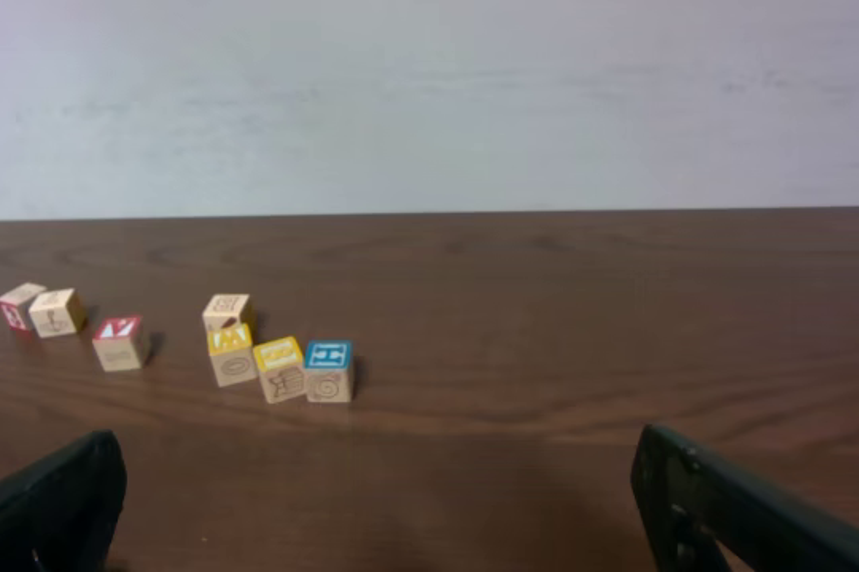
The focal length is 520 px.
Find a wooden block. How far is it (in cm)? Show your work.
Pixel: (328, 356)
Edge pixels: (329, 340), (329, 402)
Apparent span = 402 − 340 = 62 px
True span ≈ 4.1 cm
Depth = focal length × true span ÷ apparent span = 520 × 4.1 ÷ 62 = 34.4 cm
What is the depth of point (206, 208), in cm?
64.2
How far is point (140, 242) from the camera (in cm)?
59.6
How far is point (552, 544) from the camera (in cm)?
25.2
